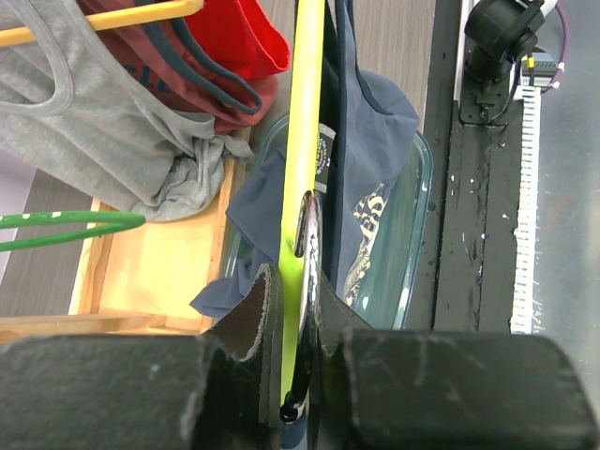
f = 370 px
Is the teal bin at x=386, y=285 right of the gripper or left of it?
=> right
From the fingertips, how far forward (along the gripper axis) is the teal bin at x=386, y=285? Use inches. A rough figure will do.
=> 8 in
